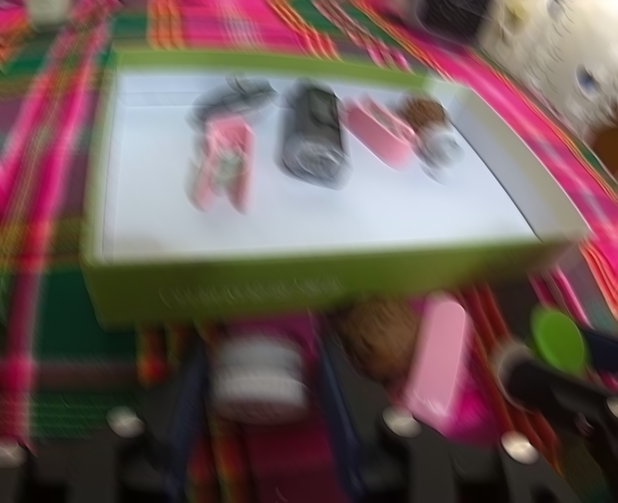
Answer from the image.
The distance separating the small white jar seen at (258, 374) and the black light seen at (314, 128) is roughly 13 cm.
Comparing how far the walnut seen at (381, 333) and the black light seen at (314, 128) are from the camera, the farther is the black light.
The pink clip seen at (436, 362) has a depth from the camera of 12 cm.
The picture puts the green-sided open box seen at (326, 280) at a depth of 13 cm.
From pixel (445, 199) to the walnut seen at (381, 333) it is 12 cm.
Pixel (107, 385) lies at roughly 11 cm from the camera.
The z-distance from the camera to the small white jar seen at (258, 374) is 10 cm.
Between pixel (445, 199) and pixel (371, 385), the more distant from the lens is pixel (445, 199).
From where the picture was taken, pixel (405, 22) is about 44 cm away.
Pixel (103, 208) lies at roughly 13 cm from the camera.
